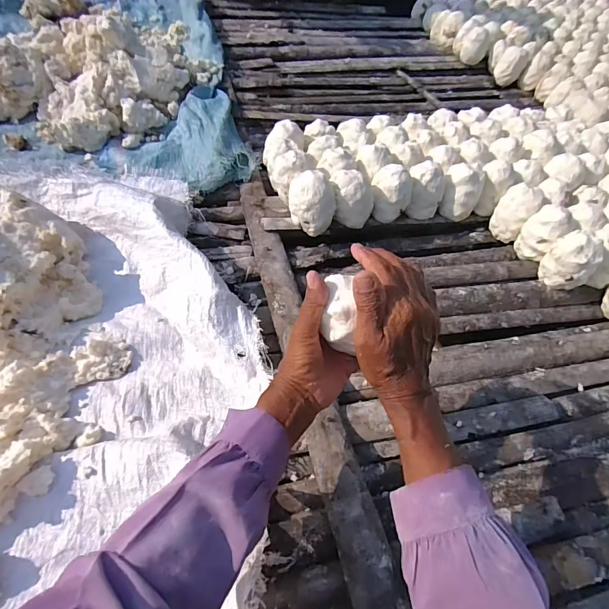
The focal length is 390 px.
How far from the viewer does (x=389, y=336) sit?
337 millimetres

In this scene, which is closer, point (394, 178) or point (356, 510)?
point (356, 510)

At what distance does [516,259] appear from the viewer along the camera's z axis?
2.538ft

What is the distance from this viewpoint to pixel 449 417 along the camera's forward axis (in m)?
0.557

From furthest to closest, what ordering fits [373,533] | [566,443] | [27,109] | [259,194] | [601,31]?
[601,31]
[27,109]
[259,194]
[566,443]
[373,533]

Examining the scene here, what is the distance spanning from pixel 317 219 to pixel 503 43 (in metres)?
0.976

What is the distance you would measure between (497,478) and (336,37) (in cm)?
133.5

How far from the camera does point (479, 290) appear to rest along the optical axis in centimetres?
70.6

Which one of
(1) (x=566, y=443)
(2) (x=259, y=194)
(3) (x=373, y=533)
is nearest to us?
(3) (x=373, y=533)

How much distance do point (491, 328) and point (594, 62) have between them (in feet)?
3.295

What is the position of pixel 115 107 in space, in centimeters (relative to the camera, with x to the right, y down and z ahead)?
(-43.0, -45.0, 89.2)

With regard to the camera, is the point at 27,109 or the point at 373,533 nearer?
the point at 373,533

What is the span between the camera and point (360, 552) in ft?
1.365

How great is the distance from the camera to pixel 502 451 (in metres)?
0.532

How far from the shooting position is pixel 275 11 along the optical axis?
1.373 meters

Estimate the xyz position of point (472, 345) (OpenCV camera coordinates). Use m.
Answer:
(0.280, 0.069, 0.652)

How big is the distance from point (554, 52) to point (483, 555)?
142.9cm

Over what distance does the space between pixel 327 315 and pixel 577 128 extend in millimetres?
915

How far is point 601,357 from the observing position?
0.675 metres

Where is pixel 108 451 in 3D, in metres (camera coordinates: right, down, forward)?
(-0.244, 0.183, 0.486)

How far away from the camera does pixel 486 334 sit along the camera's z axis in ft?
2.260

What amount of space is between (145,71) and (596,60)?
1.258 m

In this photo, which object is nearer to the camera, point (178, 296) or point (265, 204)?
point (178, 296)
